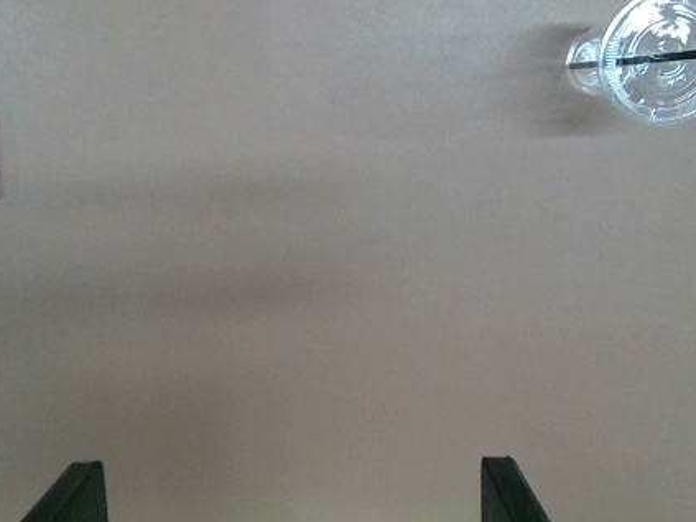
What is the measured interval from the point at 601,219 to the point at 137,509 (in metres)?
0.600

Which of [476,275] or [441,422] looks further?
[441,422]

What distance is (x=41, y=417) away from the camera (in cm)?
70.6

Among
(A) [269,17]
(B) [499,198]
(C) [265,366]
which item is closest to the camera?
(A) [269,17]

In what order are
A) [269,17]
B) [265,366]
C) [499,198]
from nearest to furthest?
1. [269,17]
2. [499,198]
3. [265,366]

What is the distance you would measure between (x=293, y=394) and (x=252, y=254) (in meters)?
0.160

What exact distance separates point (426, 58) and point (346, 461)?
0.436 m

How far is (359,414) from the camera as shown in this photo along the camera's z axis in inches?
27.39

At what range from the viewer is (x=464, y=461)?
708 millimetres

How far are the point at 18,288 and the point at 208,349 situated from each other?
0.210 m

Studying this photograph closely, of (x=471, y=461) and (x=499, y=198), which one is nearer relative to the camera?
(x=499, y=198)

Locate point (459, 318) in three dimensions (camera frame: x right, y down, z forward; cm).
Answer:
(11.5, 5.9, 66.4)

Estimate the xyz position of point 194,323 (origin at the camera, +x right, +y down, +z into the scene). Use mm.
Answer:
(-162, 66, 672)

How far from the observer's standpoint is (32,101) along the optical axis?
0.614 metres

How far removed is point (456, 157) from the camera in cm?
61.9

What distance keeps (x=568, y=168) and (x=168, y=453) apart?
52.4 cm

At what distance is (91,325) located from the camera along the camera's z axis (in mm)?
675

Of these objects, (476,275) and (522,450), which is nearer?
(476,275)

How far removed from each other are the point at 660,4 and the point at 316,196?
33.6cm

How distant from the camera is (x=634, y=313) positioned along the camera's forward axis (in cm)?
65.7

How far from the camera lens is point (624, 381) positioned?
0.678 m

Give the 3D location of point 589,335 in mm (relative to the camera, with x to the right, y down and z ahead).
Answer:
(250, 76, 665)

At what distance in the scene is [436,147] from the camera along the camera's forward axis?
2.025ft
